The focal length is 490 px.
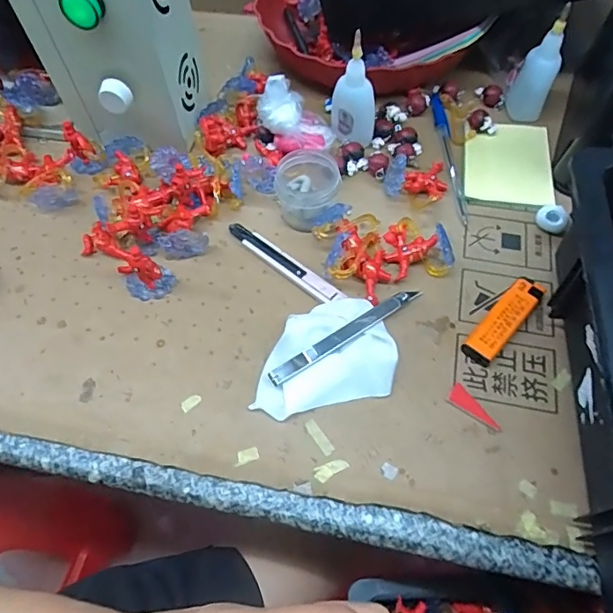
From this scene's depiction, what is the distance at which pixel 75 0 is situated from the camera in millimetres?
345

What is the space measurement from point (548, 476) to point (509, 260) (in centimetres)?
17.3

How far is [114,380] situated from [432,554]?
0.245 metres

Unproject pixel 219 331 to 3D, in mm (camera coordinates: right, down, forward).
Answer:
(-67, 19, 377)

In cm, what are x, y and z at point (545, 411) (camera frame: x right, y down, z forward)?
(16.4, 7.2, 33.8)

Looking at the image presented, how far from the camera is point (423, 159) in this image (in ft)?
1.528

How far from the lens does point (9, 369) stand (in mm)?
368

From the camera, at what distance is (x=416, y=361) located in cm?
35.8

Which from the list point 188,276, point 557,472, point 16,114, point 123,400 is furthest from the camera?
point 16,114

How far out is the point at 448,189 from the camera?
44.6 cm

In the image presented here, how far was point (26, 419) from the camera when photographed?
34.9 cm

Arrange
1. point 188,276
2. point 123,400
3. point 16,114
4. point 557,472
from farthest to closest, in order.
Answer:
point 16,114, point 188,276, point 123,400, point 557,472

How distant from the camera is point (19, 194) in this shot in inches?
18.09

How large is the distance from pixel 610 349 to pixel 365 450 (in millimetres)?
156

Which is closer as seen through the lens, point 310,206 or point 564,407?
point 564,407

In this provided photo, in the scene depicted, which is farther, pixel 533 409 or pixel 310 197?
pixel 310 197

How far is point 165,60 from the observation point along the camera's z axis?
0.408 meters

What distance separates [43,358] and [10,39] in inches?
13.97

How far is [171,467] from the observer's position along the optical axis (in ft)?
1.091

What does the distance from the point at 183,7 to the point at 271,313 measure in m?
0.280

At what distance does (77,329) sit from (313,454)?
209 millimetres

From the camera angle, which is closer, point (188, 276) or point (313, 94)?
point (188, 276)

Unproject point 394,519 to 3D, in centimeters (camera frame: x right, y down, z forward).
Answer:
(5.6, 13.6, 31.4)
